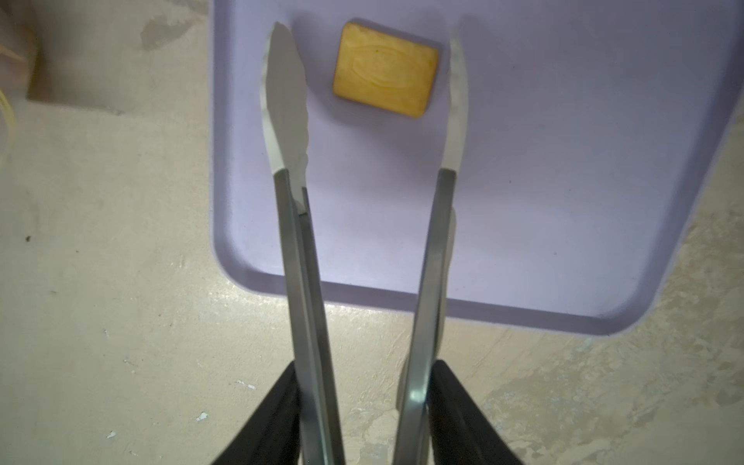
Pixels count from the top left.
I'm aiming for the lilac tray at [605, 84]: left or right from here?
Right

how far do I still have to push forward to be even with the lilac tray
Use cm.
~12.5 centimetres

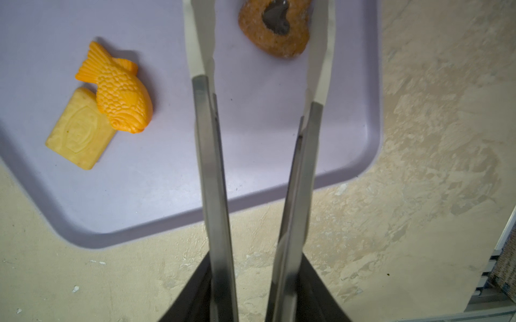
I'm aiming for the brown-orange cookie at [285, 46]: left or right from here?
Right

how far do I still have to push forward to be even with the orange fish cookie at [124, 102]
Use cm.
~7.5 centimetres

